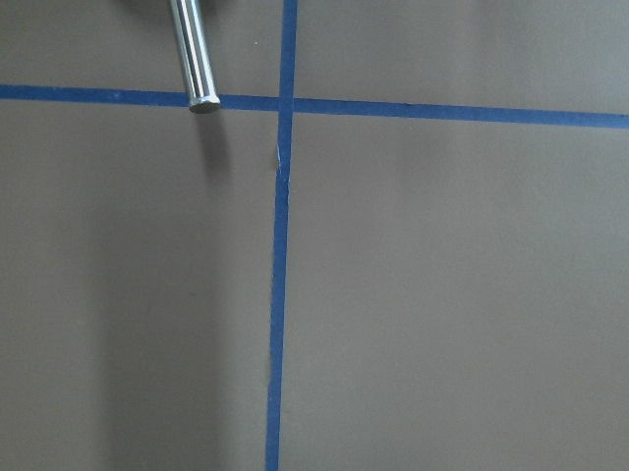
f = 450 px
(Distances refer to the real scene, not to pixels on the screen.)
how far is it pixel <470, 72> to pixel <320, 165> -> About 127 mm
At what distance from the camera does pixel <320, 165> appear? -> About 328 mm
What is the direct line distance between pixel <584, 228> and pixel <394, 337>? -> About 163 mm
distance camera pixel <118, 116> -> About 321 mm
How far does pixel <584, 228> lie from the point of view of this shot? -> About 339 mm
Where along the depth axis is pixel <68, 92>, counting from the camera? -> About 318 mm
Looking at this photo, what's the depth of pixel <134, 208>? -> About 325 mm
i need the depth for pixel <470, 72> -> About 328 mm
